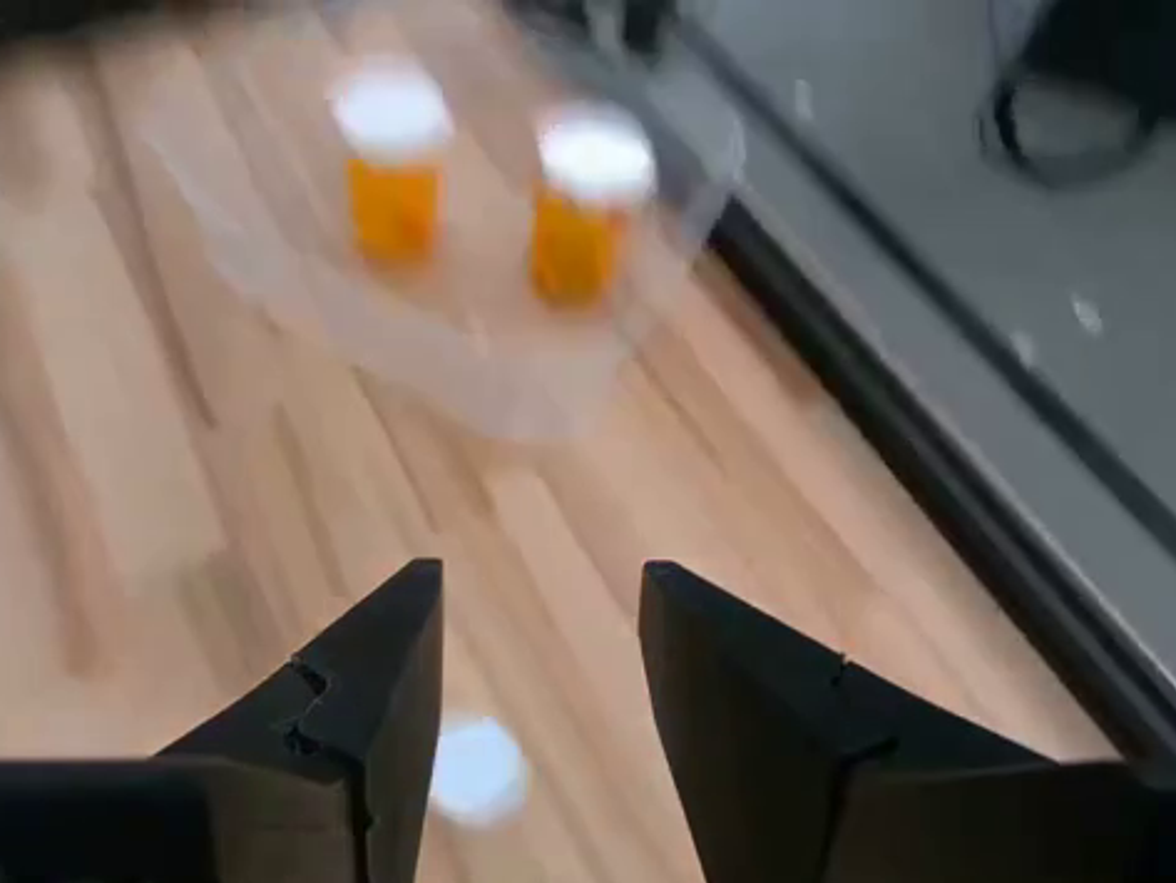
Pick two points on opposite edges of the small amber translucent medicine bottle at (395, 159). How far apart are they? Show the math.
Actual size ~ 3.8 cm
Opposite edges: (348, 168), (441, 152)
Size in pixels = sqrt((441 - 348)**2 + (168 - 152)**2) = 94 px
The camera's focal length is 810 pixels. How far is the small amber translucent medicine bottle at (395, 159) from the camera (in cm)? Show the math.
Distance = focal length * actual size / size in pixels = 810 * 3.8 / 94 = 32.7 cm
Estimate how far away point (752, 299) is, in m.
0.372
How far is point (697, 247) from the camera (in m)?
0.384
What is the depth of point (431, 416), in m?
0.333
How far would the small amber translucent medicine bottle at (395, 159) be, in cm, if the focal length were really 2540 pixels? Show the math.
Distance = focal length * actual size / size in pixels = 2540 * 3.8 / 94 = 102.7 cm
